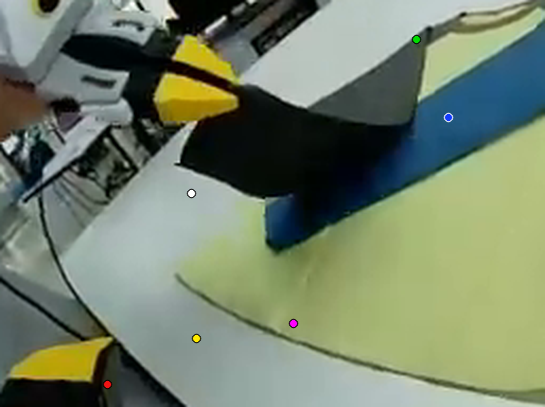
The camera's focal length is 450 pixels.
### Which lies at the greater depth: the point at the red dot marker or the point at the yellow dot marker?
the point at the yellow dot marker

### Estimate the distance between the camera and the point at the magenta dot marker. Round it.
29 centimetres

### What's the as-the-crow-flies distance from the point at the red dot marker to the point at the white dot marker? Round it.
53 centimetres

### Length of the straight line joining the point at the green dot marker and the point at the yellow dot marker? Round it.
43 centimetres

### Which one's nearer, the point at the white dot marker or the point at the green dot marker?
the point at the green dot marker

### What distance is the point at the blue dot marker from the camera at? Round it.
34 centimetres

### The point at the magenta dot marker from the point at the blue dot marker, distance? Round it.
21 centimetres

